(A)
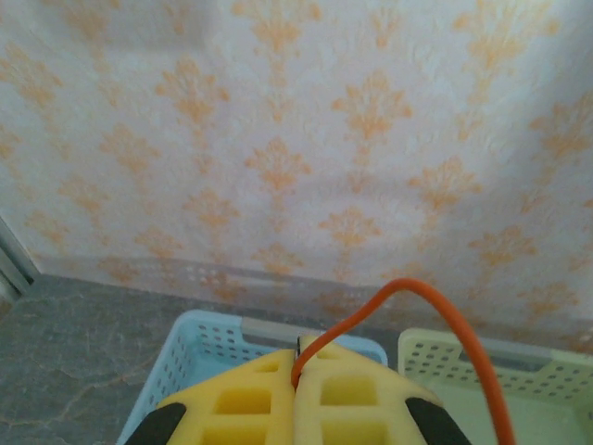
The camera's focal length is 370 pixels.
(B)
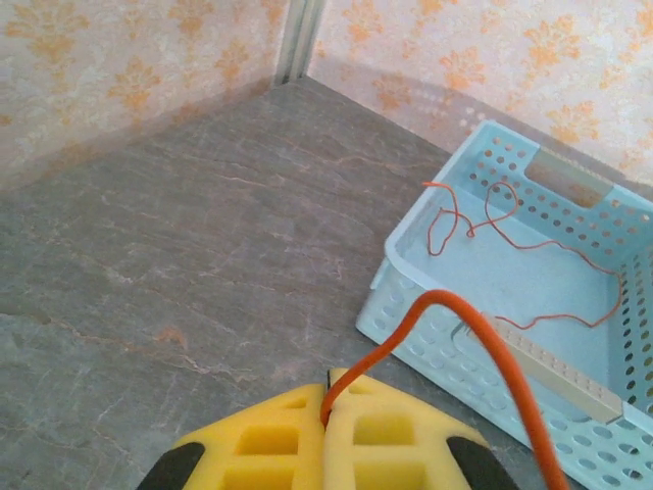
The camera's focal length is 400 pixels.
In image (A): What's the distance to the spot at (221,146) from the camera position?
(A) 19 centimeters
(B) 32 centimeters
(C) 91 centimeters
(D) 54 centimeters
B

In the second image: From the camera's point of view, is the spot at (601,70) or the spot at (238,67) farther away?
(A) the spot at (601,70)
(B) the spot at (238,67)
B

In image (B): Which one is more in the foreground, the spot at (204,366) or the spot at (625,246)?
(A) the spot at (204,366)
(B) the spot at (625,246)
A

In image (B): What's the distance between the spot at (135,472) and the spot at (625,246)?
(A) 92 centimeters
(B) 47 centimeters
B

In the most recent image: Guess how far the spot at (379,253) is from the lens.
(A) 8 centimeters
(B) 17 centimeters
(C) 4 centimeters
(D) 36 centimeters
D

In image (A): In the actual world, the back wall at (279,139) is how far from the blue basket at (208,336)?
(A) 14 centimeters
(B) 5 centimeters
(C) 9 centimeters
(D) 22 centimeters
D

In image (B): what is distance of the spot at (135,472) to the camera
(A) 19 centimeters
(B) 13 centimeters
A

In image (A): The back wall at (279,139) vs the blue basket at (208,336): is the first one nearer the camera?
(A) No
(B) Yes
B

